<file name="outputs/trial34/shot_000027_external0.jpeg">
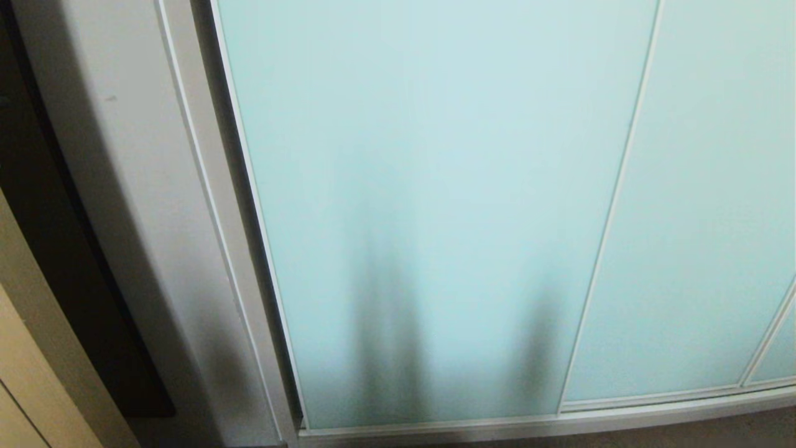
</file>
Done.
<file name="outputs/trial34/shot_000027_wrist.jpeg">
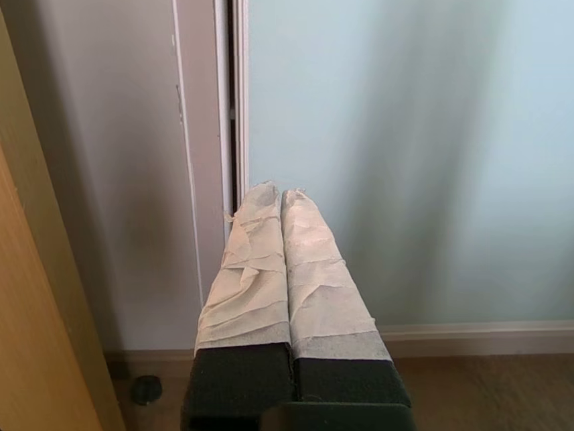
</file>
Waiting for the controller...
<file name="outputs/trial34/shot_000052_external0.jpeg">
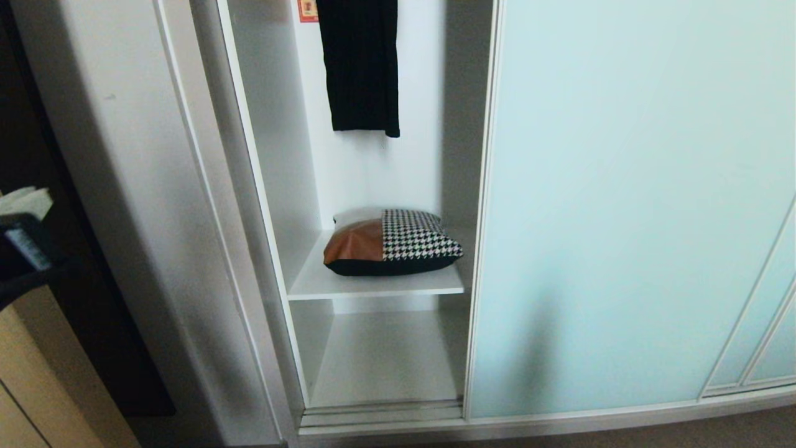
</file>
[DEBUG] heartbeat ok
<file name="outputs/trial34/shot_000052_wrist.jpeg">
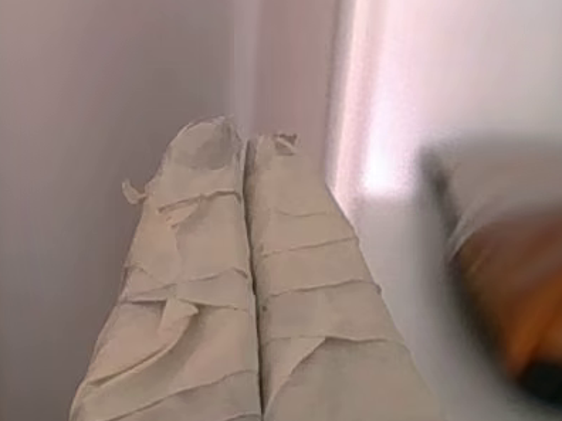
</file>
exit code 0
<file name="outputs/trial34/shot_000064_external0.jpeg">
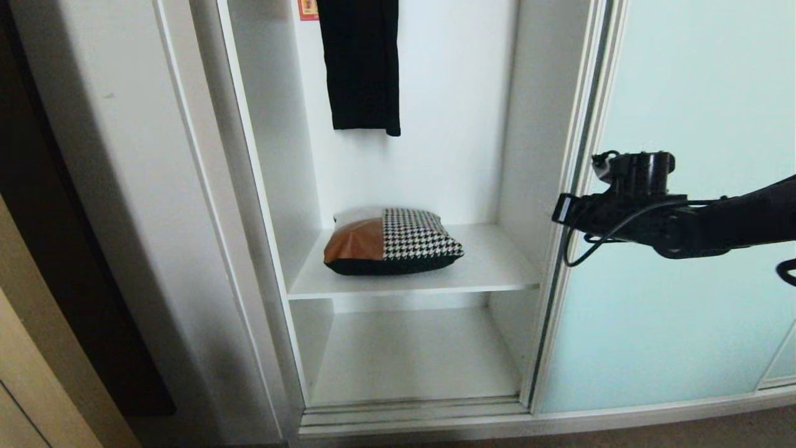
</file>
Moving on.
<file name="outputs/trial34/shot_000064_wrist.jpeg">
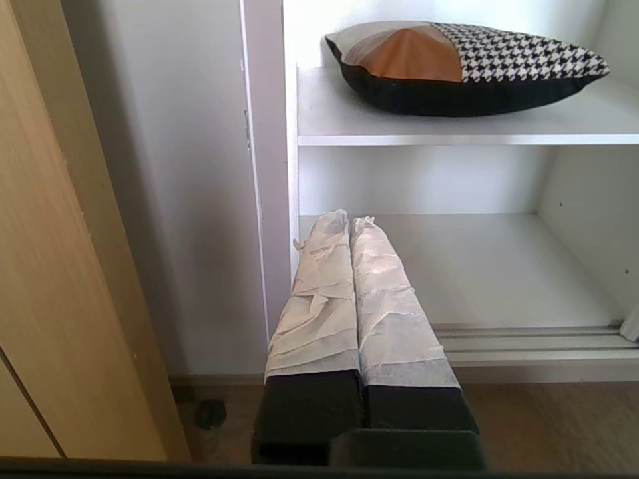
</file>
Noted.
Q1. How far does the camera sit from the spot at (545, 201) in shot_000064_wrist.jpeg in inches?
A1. 49.9

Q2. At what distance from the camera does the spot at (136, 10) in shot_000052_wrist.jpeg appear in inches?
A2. 16.3

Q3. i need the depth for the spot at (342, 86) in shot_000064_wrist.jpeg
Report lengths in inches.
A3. 35.5

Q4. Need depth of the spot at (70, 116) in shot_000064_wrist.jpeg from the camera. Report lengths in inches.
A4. 10.4

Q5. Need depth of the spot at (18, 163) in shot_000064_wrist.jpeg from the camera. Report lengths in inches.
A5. 10.4

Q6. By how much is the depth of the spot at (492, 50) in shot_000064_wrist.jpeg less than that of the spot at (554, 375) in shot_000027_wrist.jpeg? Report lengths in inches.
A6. 8.2

